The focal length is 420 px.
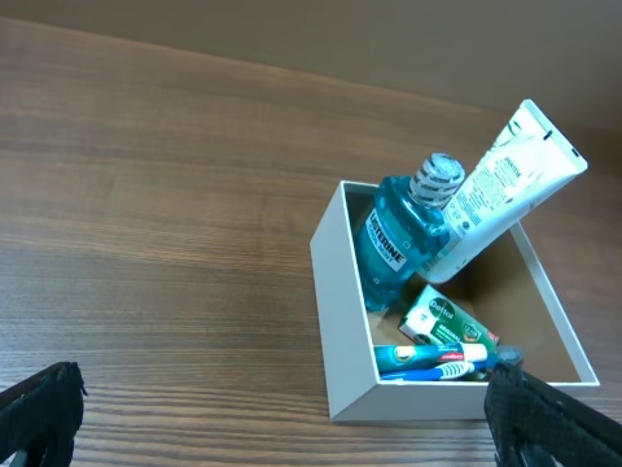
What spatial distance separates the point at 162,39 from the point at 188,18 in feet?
0.173

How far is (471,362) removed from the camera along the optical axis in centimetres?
37.8

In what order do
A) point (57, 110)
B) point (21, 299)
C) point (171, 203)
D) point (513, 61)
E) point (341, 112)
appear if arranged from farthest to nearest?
point (513, 61) → point (341, 112) → point (57, 110) → point (171, 203) → point (21, 299)

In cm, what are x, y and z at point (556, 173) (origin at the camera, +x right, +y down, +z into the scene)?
(17.9, -4.4, 31.7)

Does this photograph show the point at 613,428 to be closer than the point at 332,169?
Yes

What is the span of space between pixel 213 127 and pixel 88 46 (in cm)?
22.4

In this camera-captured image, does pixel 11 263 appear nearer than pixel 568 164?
No

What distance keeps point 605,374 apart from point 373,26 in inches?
20.92

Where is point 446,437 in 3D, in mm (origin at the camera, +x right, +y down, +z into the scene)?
(120, 181, 378)

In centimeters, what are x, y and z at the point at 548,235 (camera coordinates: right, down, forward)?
(32.5, 0.3, 59.3)

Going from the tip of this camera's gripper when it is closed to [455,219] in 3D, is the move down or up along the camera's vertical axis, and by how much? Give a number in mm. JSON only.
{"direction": "up", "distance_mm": 47}

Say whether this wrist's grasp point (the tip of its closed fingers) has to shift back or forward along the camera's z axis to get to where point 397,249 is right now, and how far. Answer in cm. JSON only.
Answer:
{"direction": "forward", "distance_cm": 26.9}

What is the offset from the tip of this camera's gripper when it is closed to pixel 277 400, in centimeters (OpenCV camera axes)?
(-2.2, 10.7, 26.0)

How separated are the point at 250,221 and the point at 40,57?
1.195 feet

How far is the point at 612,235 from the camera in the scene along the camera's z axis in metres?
0.634

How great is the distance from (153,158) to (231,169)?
0.295ft

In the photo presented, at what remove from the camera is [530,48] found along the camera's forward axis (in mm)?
671

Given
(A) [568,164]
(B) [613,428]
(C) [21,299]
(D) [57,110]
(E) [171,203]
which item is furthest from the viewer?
(D) [57,110]

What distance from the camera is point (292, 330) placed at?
1.303 ft

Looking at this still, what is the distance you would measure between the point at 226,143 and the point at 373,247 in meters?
0.246

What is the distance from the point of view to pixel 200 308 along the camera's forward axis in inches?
15.12

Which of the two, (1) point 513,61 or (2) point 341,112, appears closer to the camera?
(2) point 341,112

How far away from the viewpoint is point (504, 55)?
2.222 feet

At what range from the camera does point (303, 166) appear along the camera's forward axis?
53.9 cm

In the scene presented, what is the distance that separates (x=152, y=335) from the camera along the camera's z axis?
35.6 centimetres

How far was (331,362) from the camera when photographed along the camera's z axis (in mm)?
366

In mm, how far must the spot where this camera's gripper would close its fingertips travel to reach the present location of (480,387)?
265
